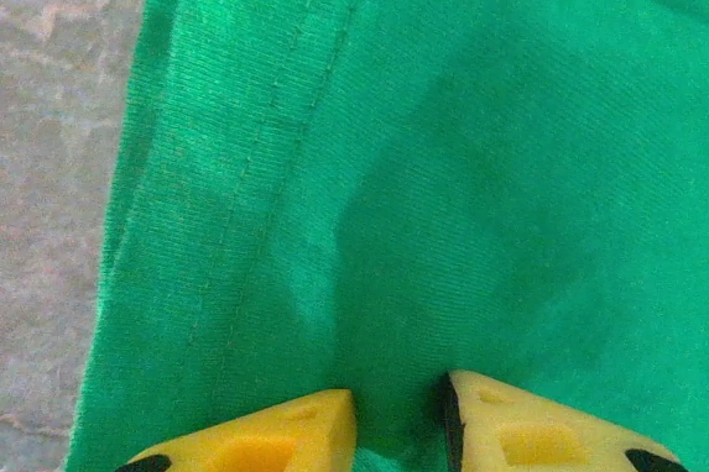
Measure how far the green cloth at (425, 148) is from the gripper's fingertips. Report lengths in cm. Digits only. 4.8
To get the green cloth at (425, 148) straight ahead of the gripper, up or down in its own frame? up
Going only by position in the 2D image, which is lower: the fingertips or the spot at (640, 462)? the spot at (640, 462)
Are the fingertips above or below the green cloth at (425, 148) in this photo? below
